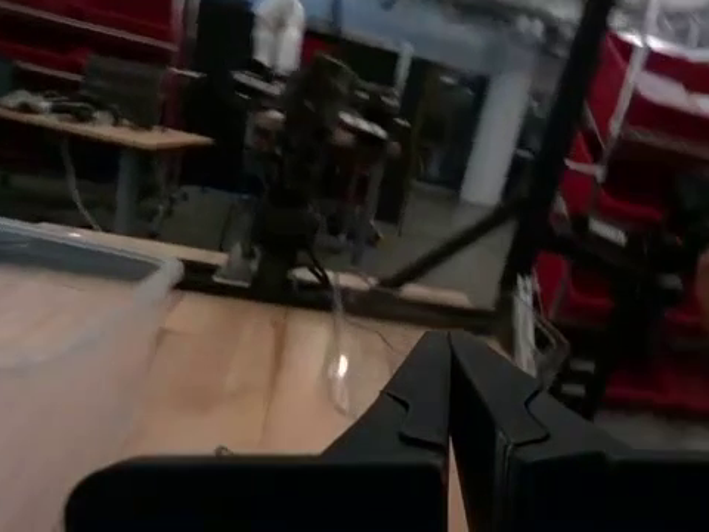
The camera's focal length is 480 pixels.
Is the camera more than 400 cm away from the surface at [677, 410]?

No.

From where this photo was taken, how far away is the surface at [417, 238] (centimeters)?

405.3 cm.

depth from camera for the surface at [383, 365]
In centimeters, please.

60.1 cm.

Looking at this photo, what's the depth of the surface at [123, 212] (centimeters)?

272.2 cm.

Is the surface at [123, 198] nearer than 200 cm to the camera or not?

No.

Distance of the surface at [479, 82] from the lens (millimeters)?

4209 mm.

